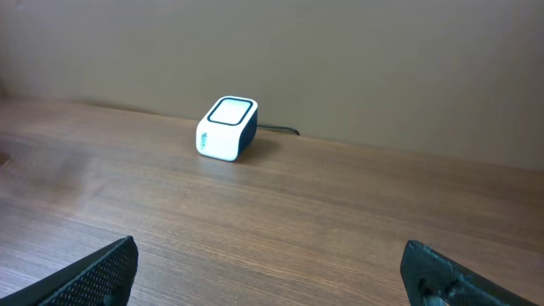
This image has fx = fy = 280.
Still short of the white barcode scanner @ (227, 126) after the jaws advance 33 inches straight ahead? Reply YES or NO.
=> NO
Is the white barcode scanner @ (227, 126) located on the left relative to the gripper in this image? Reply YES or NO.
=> YES
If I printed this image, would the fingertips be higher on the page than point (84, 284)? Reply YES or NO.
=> YES
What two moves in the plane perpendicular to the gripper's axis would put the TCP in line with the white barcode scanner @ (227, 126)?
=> left by 3.1 inches, down by 3.7 inches
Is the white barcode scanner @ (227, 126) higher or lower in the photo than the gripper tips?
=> higher
